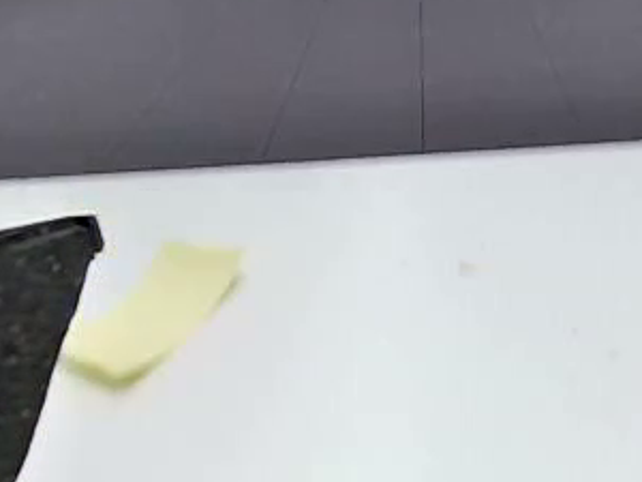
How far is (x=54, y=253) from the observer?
0.095 meters

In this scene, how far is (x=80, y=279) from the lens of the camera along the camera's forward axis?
0.102 metres

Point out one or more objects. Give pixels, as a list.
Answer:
- yellow note (157, 307)

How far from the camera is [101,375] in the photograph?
1.143ft

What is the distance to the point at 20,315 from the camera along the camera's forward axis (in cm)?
9.0

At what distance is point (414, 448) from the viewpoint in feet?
0.896
